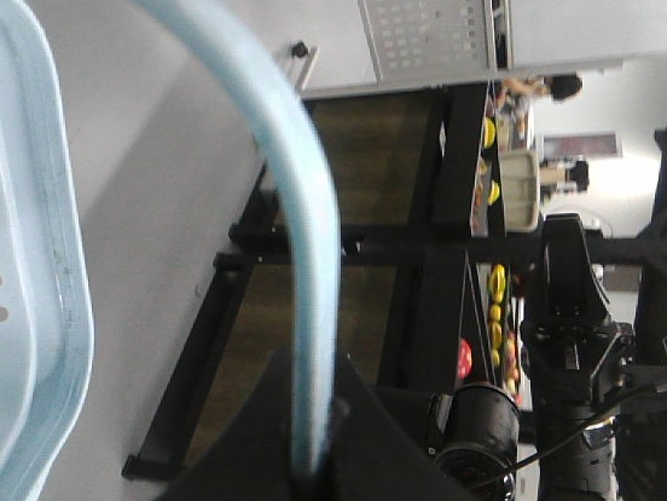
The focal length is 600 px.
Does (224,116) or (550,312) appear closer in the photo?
(550,312)

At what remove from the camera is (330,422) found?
88 millimetres

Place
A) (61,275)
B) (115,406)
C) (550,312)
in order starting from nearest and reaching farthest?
(61,275) < (550,312) < (115,406)

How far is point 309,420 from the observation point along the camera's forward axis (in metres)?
0.087

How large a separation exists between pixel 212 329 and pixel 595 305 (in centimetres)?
141.1

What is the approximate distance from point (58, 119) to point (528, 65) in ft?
6.140

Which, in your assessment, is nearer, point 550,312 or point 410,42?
point 550,312

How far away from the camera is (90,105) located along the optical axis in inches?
49.77

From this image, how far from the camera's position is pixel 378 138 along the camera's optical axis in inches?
80.30

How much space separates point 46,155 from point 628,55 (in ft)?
6.209

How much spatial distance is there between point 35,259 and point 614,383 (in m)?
0.364

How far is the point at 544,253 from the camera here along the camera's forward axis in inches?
16.75

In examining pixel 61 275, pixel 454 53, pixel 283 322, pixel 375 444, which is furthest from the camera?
pixel 454 53

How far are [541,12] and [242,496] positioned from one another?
1.919 m

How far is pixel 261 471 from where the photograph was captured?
7.4 cm

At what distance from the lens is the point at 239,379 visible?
1.582m

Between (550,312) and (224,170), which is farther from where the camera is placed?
(224,170)

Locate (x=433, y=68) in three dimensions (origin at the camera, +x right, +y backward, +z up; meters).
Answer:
(0.328, -1.970, 0.599)

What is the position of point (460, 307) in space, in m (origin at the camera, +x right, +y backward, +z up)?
(0.309, -1.466, -0.140)

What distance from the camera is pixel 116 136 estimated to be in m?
1.340

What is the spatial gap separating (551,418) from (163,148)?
1.275 m

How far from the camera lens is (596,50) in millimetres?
1792

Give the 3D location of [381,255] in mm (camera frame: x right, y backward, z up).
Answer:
(135, -1691, -16)
